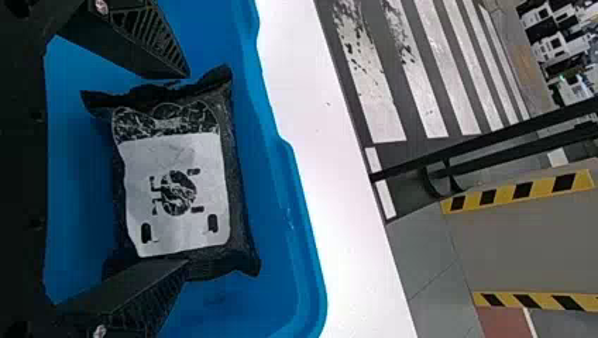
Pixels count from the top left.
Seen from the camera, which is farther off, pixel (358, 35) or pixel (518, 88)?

pixel (518, 88)

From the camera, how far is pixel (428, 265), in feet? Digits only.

5.9

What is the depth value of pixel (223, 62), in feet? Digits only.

0.7

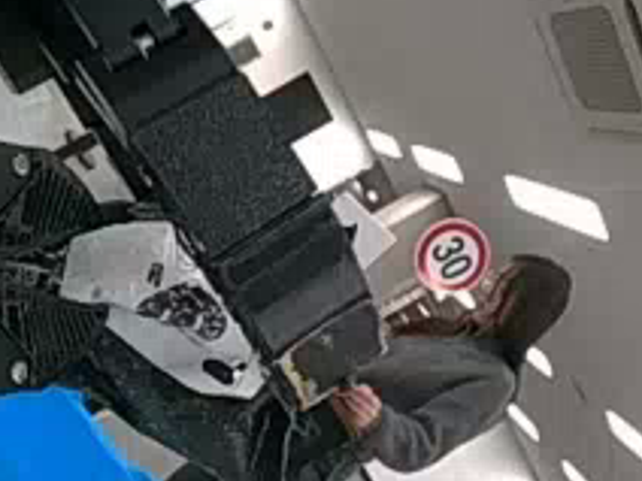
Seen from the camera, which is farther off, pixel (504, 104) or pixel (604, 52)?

pixel (504, 104)

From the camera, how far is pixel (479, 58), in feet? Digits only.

14.4

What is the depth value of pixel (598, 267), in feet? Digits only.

14.4

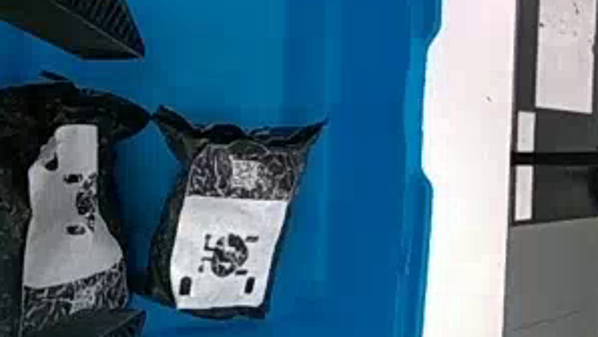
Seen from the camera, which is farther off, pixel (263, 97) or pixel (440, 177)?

pixel (440, 177)

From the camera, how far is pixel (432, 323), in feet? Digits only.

1.2

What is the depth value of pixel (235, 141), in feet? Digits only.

0.7

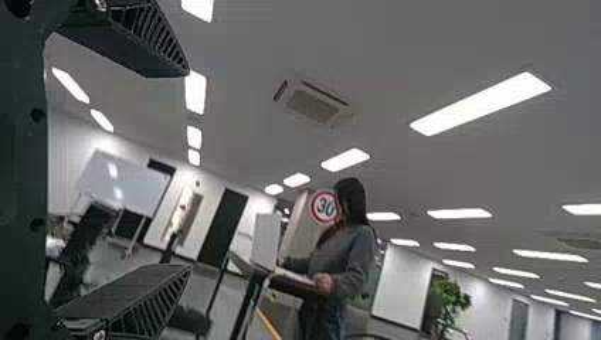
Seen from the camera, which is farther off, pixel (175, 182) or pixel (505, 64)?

pixel (175, 182)

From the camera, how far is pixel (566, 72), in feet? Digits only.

7.1

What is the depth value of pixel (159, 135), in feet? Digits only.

20.1

